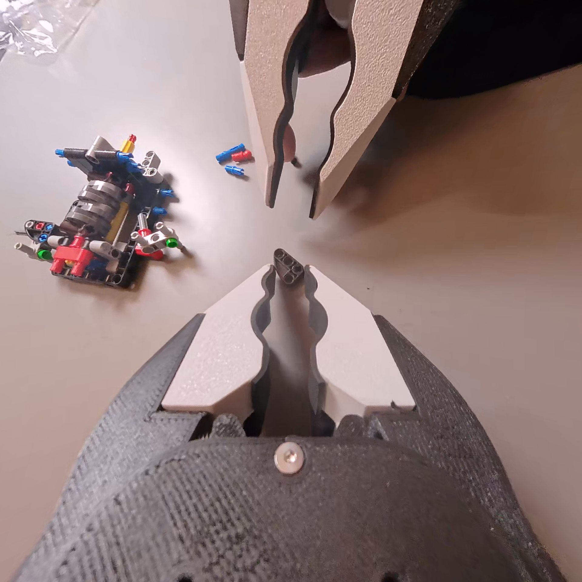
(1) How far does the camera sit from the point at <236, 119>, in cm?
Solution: 20.2 centimeters
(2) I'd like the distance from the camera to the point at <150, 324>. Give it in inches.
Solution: 6.3 inches
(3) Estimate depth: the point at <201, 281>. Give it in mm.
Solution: 164 millimeters
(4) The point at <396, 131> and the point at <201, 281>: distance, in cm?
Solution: 17.6 centimeters
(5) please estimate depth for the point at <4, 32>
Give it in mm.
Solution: 276 millimeters
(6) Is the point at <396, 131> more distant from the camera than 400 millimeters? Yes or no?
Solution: no
